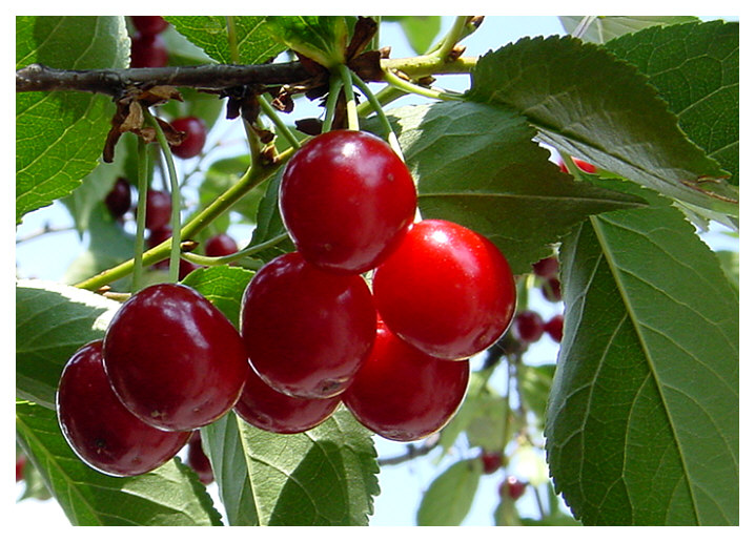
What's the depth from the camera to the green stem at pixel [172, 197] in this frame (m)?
0.206 m.
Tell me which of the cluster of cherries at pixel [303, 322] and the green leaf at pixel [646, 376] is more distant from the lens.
The green leaf.
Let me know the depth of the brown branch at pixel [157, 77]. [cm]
20.6 cm.
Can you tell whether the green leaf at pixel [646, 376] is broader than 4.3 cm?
No.
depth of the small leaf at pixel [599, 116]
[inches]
7.9 in.
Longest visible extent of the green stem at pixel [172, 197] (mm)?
27 mm.
